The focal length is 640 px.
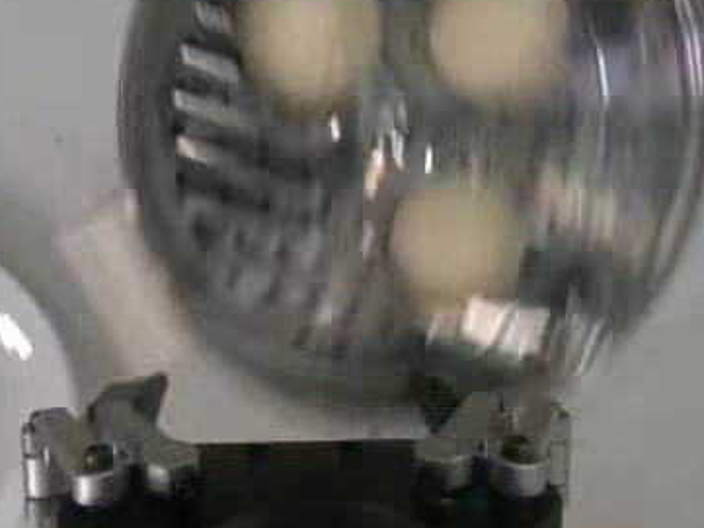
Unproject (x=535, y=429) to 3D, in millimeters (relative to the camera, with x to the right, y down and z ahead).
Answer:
(46, 42, 173)

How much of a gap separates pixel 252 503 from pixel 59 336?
38.3 centimetres

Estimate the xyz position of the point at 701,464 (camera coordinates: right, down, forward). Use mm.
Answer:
(334, 193, 666)

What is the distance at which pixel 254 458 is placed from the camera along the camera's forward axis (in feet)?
0.509

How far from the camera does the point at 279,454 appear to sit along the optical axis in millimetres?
157

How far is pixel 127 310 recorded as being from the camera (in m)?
0.480

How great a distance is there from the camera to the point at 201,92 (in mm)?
335

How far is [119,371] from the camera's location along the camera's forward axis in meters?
0.485

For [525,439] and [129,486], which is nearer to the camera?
[129,486]

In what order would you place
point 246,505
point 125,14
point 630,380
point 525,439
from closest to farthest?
point 246,505 → point 525,439 → point 125,14 → point 630,380

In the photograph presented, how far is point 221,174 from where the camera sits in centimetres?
34.9

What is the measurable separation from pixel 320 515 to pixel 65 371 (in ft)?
1.236

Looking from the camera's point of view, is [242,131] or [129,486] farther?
[242,131]

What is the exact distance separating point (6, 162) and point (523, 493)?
1.385 ft

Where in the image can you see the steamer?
(662, 131)

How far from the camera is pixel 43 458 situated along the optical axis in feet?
0.498

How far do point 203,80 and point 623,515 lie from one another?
1.852ft

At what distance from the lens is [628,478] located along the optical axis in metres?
0.646
